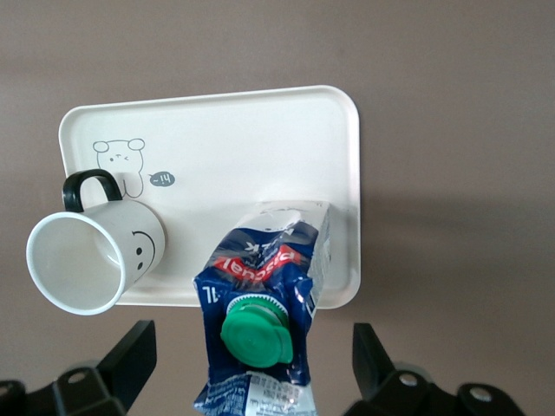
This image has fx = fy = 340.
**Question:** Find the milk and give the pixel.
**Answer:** column 270, row 259

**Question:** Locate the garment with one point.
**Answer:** No garment in view

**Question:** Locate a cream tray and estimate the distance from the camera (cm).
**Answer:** column 260, row 146, 32.9 centimetres

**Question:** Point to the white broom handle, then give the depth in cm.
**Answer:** No white broom handle visible

